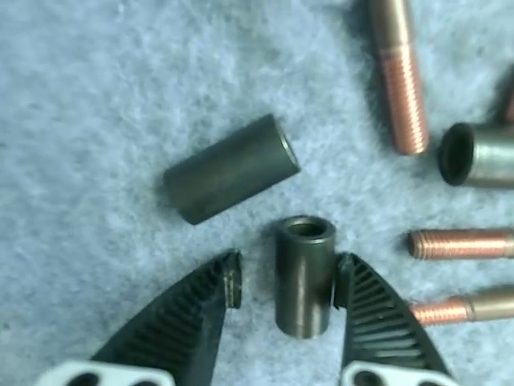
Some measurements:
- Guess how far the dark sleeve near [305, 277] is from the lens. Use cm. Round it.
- Its depth is about 10 cm.
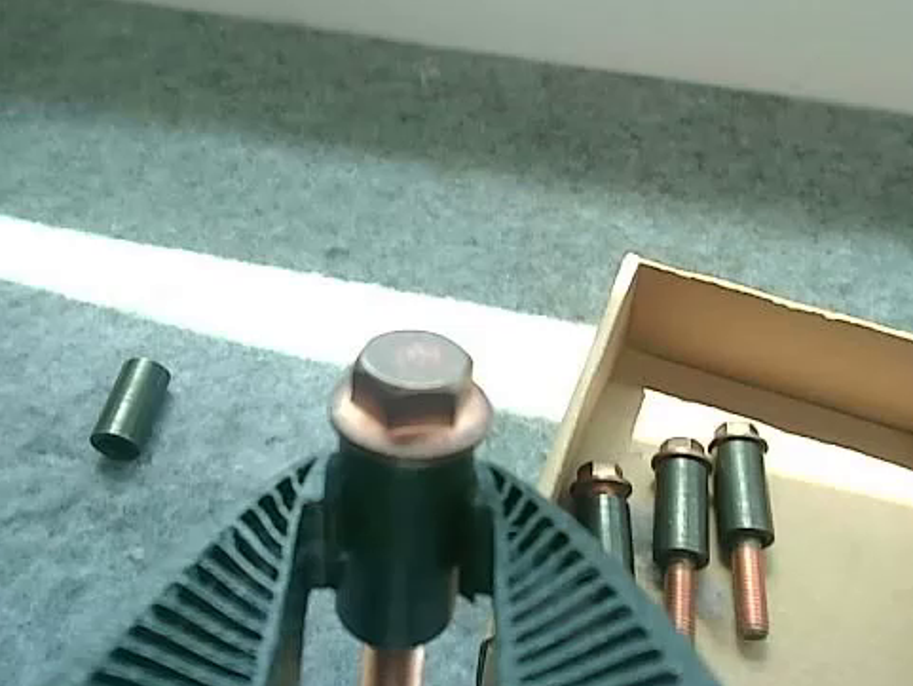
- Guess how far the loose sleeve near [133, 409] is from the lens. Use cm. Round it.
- Its depth is about 30 cm.
